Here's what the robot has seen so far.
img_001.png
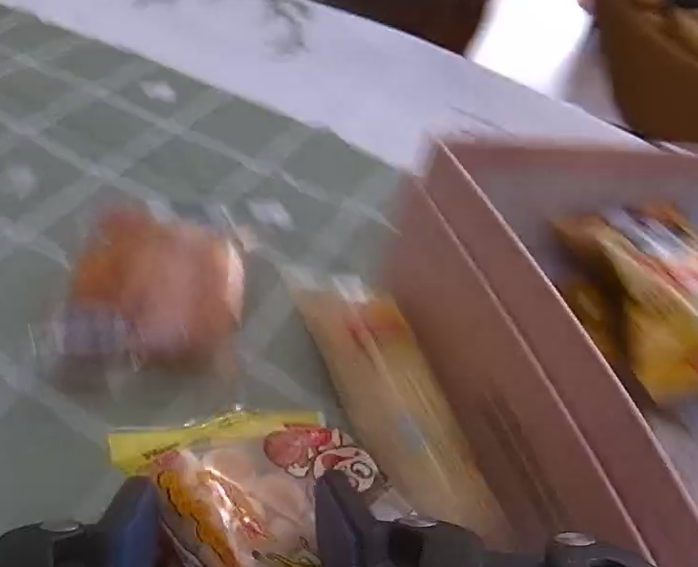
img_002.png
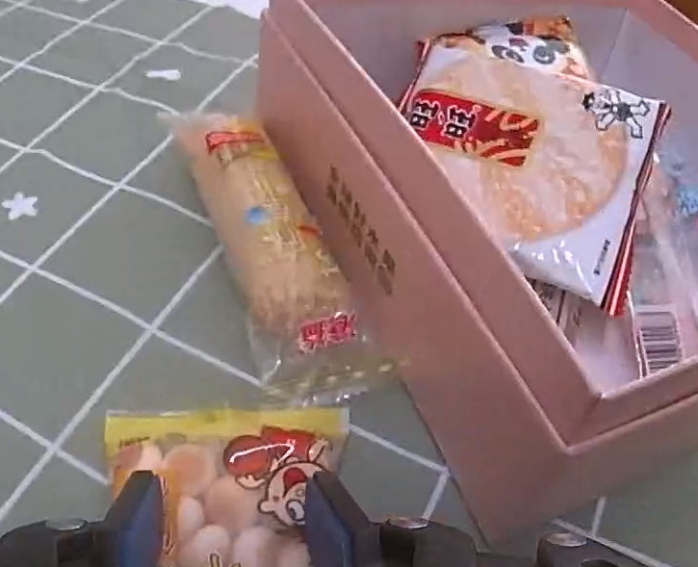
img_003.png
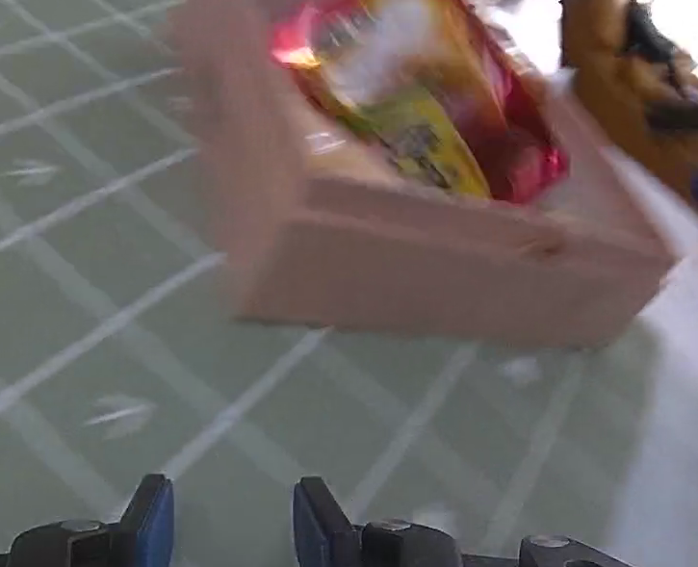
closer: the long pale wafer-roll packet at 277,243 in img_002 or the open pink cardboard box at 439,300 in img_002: The open pink cardboard box.
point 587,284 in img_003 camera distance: 292 mm.
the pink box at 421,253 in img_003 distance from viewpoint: 247 mm.
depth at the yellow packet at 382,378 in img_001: 212 mm.
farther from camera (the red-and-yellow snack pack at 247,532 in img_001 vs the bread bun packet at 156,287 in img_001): The bread bun packet.
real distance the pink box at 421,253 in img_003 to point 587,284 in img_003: 89 mm.
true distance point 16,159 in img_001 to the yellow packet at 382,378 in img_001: 178 mm.
